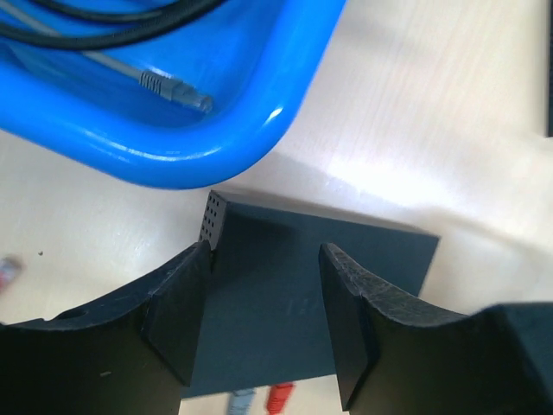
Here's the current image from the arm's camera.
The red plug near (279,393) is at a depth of 25.3 cm.
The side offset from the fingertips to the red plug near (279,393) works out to 0.6 cm right.
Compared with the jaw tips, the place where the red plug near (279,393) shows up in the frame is lower.
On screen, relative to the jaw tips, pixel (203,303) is lower.
